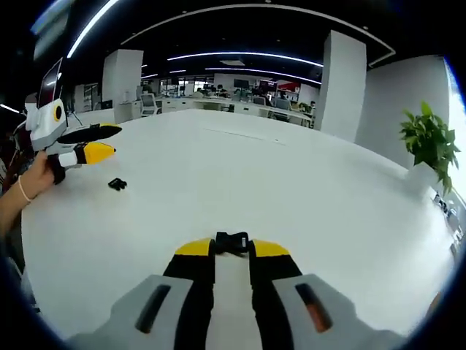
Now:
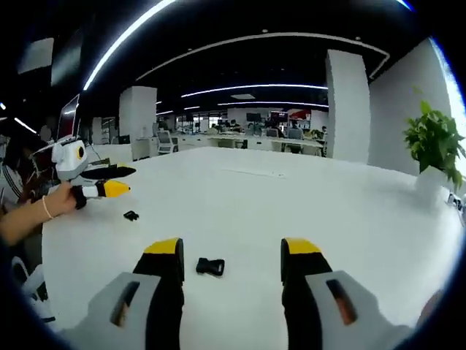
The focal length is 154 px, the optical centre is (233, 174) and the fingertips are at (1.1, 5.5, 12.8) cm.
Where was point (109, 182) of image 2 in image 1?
[90, 145]
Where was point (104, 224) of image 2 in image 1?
[88, 198]
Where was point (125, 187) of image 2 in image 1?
[109, 149]
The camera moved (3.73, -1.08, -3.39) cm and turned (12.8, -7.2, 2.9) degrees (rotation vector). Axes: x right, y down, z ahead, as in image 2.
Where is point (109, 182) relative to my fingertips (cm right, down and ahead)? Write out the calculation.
Match in image 1: (90, 145)
Lens distortion: too large to triangulate
Depth ≈ 21.7 cm
Right of the camera ≈ -22.9 cm
Down from the camera ≈ 1.4 cm
From the fingertips = (right, down, depth) - fingertips = (-22.9, 1.4, 21.7) - (1.1, 5.5, 12.8) = (-24.0, -4.1, 8.9) cm
Between the fingers? no
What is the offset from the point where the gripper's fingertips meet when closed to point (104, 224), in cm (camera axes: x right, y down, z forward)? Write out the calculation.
Match in image 1: (88, 198)
Lens distortion: too large to triangulate
Depth ≈ 19.0 cm
Right of the camera ≈ -22.6 cm
Down from the camera ≈ 8.8 cm
From the fingertips = (right, down, depth) - fingertips = (-22.6, 8.8, 19.0) - (1.1, 5.5, 12.8) = (-23.7, 3.3, 6.2) cm
Between the fingers? no
